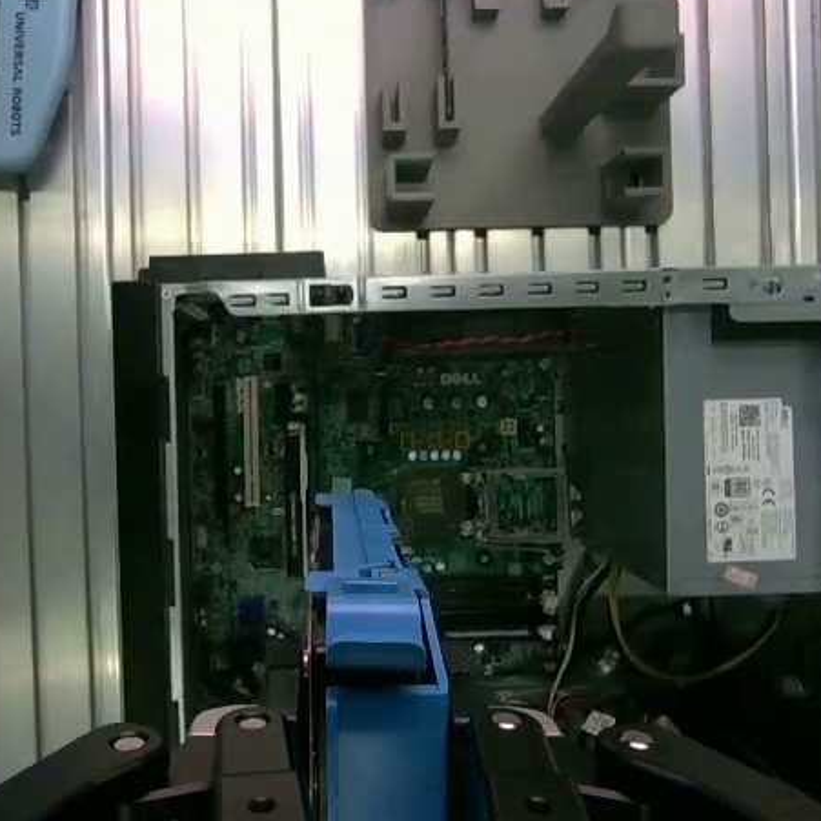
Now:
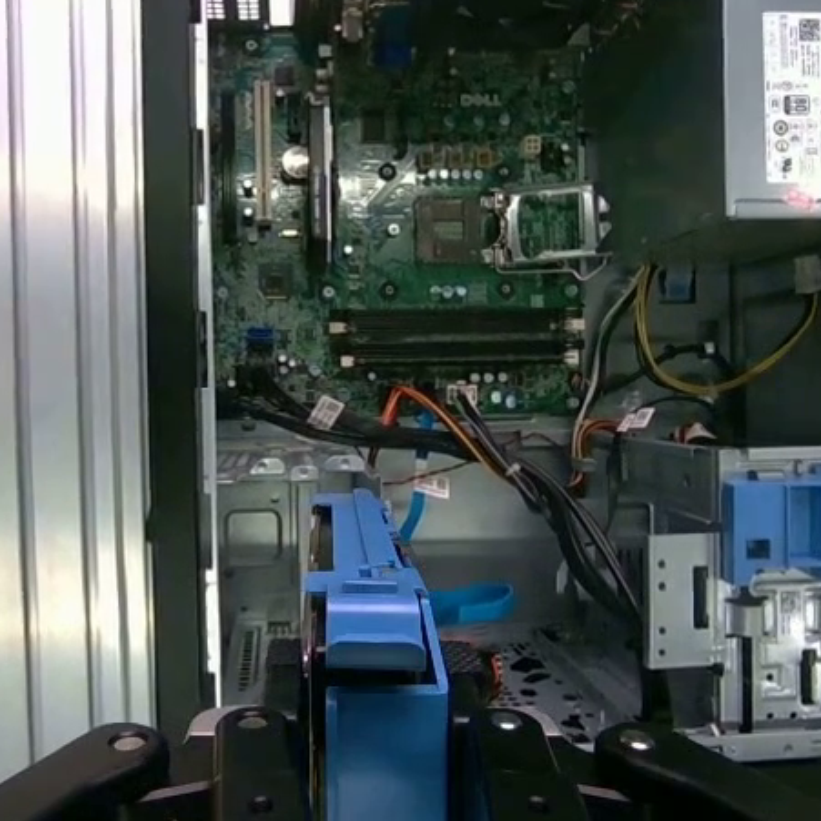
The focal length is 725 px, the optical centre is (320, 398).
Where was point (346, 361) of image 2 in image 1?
hidden
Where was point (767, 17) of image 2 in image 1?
[707, 405]
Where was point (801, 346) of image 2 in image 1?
[767, 651]
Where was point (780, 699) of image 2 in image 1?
out of view
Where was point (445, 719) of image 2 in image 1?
on the gripper
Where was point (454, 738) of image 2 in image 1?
on the gripper
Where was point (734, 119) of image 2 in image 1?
[676, 501]
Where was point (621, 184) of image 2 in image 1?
[591, 482]
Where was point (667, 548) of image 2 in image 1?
out of view
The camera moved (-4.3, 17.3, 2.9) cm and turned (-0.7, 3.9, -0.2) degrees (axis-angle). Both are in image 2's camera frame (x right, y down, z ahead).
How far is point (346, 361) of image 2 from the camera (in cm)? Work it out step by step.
In image 1: hidden, so can't triangulate
Estimated depth ≈ 43.9 cm
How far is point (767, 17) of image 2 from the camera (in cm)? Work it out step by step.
In image 1: (707, 405)
Lens distortion: small
With the camera's turn undone = (707, 405) rotated by (0.7, -3.9, 0.2) degrees = (646, 397)
Parallax in y = 397 - 17 = 380 px
Pixels from centre = 397 - 398 = -1 px
Depth = (focal length × move down - pixels from centre × move ahead) / parallax = (725 × 17.3 - (-1) × 2.9) / 380 = (12542.5 - (-2.9)) / 380 = 12545.4 / 380 = 33.0 cm
